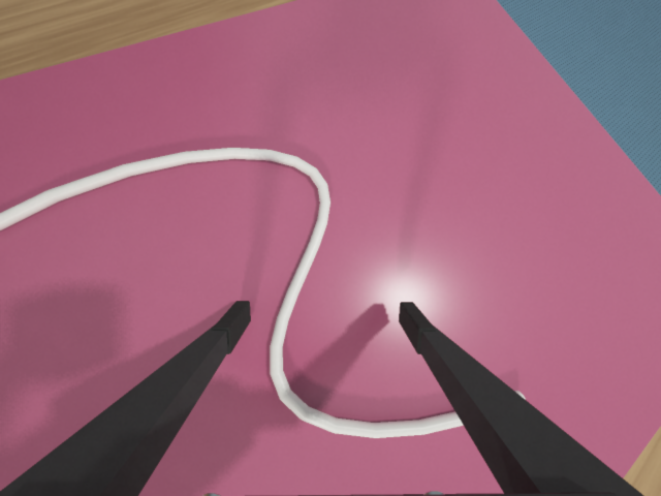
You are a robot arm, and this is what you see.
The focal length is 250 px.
depth from camera for the spot at (x=269, y=42)
Use cm. Roughly is fine. roughly 18cm
For my depth test, please say which of the spot at (x=215, y=123) and the spot at (x=578, y=185) is the farther object. the spot at (x=578, y=185)
How far does the spot at (x=564, y=293) sit from the spot at (x=215, y=123), in cm? Roughly is fine. roughly 26cm
Along the viewing direction, how far away is the spot at (x=398, y=97), in cm? Roughly is fine. roughly 19cm
So which is further, the spot at (x=132, y=84) or the spot at (x=556, y=57)? the spot at (x=556, y=57)
How far does the camera sit from the spot at (x=564, y=293), in cm? Roughly is fine. roughly 17cm
